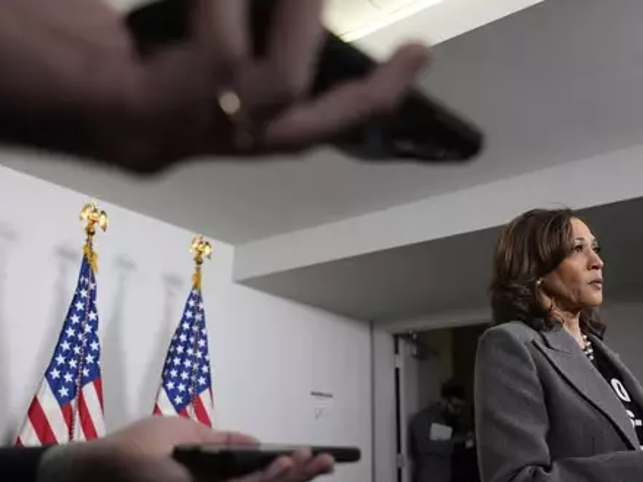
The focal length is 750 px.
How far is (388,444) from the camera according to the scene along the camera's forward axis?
4031 mm

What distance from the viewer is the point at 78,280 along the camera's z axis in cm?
254

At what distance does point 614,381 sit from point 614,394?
10 centimetres

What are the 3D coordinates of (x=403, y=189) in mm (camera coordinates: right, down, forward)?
(307, -193, 2848)

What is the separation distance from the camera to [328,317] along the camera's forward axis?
3.93 m

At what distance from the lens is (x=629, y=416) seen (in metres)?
1.19

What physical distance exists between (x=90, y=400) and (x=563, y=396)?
5.43ft

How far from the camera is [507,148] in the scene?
8.17 feet

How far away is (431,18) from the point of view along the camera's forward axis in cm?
190

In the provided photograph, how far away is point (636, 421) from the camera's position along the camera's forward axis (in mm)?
1233

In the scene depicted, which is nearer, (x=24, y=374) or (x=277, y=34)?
(x=277, y=34)

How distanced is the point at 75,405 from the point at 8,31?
89.5 inches

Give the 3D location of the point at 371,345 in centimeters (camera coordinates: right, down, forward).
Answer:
(27, 58, 421)

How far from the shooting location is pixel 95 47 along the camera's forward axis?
26 cm

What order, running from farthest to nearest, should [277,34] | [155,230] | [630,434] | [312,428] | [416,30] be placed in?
[312,428]
[155,230]
[416,30]
[630,434]
[277,34]

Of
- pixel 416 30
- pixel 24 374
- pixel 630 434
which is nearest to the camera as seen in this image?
pixel 630 434

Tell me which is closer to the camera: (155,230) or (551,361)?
(551,361)

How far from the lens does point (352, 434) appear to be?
153 inches

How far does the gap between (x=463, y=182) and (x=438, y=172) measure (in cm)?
17

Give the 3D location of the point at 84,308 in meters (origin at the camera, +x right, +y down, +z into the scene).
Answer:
(-0.79, 0.22, 2.45)

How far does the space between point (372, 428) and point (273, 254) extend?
4.27 ft

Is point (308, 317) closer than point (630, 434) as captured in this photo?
No

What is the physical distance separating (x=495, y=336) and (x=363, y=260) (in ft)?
6.32
